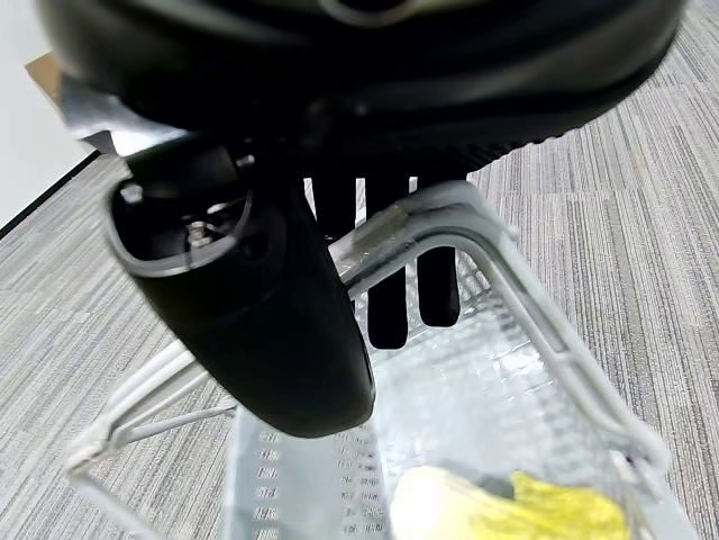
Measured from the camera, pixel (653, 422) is 50.6 centimeters away.
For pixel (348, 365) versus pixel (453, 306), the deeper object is pixel (453, 306).
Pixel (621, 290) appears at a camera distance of 65.6 centimeters.
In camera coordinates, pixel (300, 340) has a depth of 6.6 centimeters.
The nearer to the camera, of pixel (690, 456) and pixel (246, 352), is pixel (246, 352).
